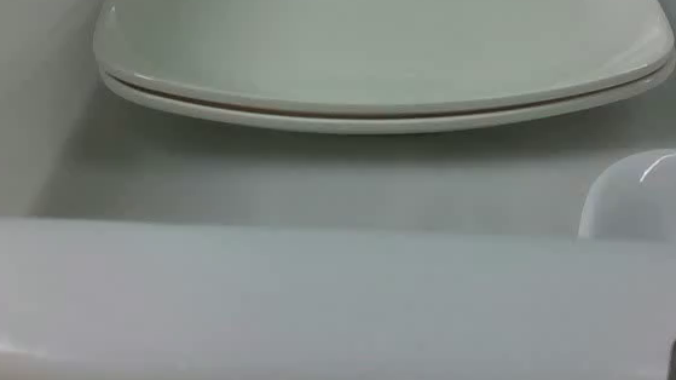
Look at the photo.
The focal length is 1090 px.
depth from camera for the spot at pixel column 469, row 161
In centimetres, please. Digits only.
41.9
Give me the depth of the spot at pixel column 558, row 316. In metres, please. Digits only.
0.138
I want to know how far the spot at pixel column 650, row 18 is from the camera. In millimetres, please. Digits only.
442
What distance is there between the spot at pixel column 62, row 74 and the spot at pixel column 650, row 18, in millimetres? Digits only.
239
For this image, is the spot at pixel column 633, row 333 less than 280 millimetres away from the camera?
Yes
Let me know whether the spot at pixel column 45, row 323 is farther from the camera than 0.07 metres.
Yes
